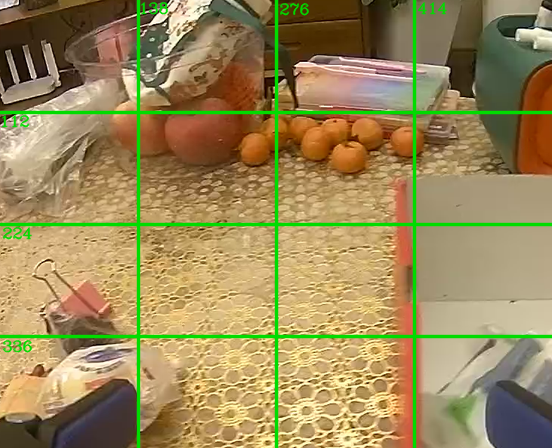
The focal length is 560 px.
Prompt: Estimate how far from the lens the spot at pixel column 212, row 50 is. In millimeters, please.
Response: 571 mm.

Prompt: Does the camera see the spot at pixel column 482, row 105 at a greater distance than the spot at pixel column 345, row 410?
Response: Yes.

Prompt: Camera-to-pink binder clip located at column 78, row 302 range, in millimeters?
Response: 428 mm.

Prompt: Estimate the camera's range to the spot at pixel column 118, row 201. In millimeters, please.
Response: 588 mm.

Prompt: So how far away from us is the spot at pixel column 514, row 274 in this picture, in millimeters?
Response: 381 mm.

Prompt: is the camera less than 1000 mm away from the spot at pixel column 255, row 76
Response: Yes.

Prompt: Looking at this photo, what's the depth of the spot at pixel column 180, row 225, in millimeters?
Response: 535 mm.

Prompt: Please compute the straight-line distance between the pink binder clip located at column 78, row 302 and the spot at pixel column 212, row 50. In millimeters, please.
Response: 297 mm.

